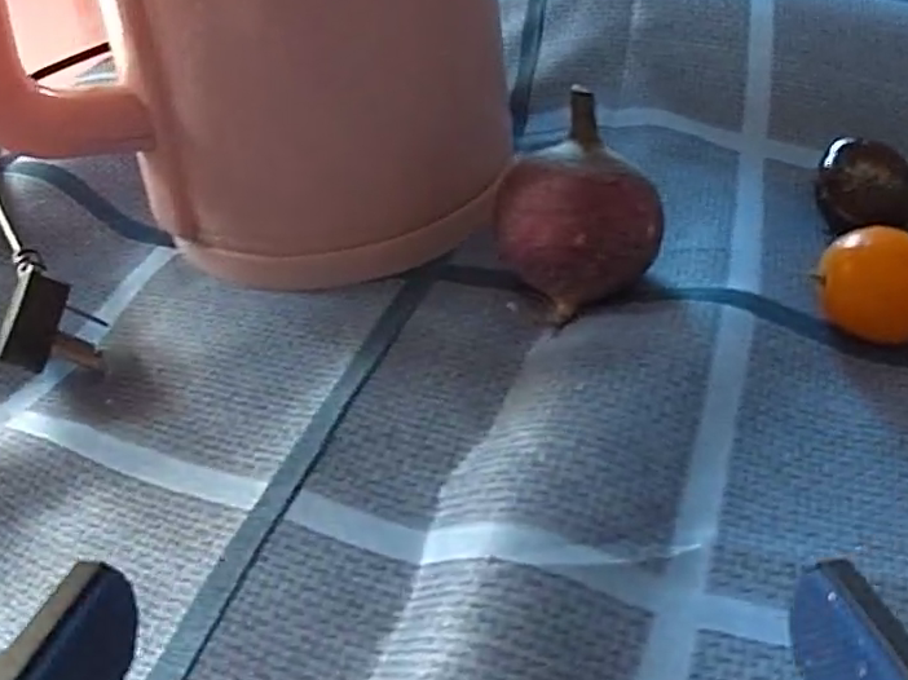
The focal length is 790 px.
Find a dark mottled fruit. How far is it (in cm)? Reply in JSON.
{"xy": [580, 220], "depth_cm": 21.9}
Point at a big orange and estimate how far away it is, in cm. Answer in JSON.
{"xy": [881, 278], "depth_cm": 20.6}
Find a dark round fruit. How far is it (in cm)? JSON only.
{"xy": [867, 184], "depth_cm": 24.9}
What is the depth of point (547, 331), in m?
0.24
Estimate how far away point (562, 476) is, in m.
0.18
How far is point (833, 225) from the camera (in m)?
0.26
